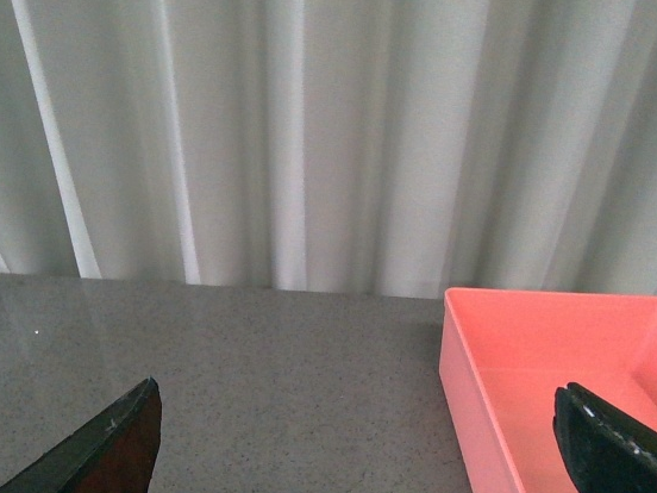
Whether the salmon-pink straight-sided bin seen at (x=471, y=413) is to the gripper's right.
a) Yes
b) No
a
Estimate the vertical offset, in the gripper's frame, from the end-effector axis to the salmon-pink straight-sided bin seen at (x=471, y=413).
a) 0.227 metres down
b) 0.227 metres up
a
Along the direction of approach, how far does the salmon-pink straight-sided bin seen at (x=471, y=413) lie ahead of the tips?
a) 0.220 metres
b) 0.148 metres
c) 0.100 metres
a
